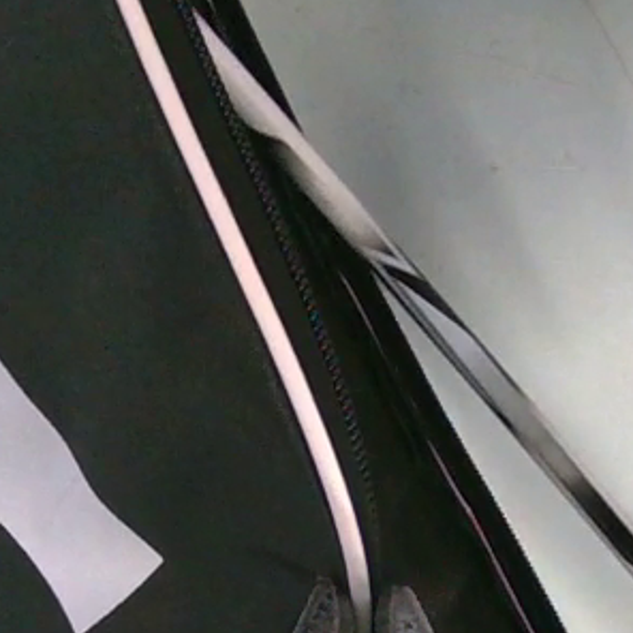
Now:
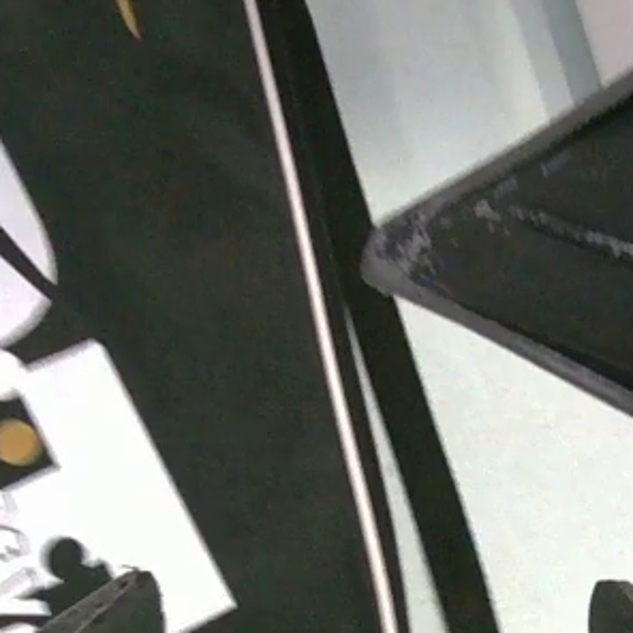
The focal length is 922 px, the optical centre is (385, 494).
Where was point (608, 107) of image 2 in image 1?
moved
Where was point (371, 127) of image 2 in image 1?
out of view
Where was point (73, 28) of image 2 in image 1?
out of view
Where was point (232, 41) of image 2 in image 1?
out of view
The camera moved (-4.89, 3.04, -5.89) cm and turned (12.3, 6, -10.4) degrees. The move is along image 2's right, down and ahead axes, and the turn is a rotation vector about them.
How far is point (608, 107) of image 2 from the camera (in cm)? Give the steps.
Same point in image 1: it moved, so can't triangulate
Depth ≈ 15.6 cm
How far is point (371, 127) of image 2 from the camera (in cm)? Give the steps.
Same point in image 1: out of view, so can't triangulate
Depth ≈ 32.7 cm
